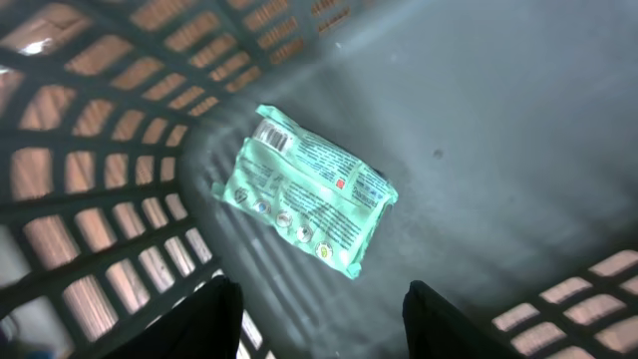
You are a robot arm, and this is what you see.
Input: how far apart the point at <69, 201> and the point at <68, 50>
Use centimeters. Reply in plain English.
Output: The distance separating the point at <69, 201> and the point at <68, 50> is roughly 7.2 centimeters.
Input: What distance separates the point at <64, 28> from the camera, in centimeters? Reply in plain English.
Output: The point at <64, 28> lies at roughly 12.1 centimeters from the camera.
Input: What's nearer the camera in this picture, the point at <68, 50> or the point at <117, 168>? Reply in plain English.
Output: From the camera's viewpoint, the closer of the point at <68, 50> and the point at <117, 168> is the point at <68, 50>.
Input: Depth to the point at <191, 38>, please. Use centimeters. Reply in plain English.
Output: The point at <191, 38> lies at roughly 16.1 centimeters from the camera.
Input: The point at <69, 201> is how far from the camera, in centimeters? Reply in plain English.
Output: From the viewpoint of this photo, the point at <69, 201> is 15.7 centimeters away.
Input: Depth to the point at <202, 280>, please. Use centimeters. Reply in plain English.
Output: Looking through the camera, the point at <202, 280> is about 21.6 centimeters away.
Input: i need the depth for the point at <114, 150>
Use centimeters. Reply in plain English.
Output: The camera's distance to the point at <114, 150> comes out to 18.3 centimeters.
